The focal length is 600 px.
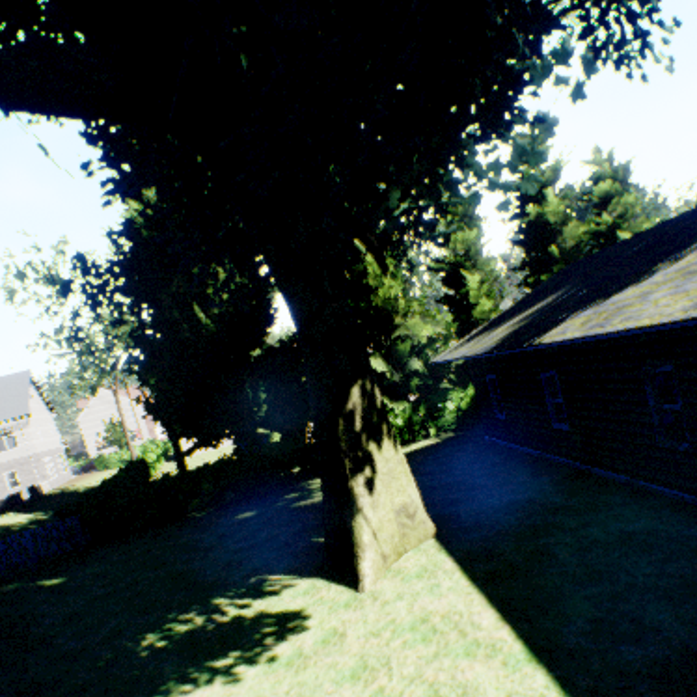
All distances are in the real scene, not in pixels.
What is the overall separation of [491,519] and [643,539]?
3910 millimetres

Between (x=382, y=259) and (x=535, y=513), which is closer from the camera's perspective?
(x=535, y=513)

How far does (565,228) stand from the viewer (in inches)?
1292

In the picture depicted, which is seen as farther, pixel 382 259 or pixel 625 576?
pixel 382 259

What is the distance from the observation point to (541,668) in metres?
6.70

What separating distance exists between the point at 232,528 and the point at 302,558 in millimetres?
6544

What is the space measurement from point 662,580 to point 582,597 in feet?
3.76

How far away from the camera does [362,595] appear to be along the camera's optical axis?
1059 cm

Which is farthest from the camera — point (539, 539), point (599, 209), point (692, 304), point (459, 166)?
point (599, 209)

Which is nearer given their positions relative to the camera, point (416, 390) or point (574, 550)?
point (574, 550)

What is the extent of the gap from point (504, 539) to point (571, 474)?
4.45 m

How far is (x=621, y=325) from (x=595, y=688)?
18.7 feet

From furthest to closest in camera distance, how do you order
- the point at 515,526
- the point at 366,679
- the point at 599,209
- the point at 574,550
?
the point at 599,209 > the point at 515,526 > the point at 574,550 > the point at 366,679

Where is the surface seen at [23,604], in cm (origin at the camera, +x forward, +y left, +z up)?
(1576, 897, -714)

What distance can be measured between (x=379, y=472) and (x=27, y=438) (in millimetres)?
50356

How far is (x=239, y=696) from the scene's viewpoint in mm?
7996

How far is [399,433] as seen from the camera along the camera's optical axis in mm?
28429

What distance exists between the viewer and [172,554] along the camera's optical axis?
1832 centimetres

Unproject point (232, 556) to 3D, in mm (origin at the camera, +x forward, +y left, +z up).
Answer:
(16075, 3254, -5893)

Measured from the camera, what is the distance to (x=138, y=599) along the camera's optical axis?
14330mm

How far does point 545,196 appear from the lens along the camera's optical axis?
33.0 m

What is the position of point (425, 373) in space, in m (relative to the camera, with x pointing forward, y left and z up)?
(29.60, -3.86, -1.46)

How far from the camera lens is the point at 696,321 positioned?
7.81m
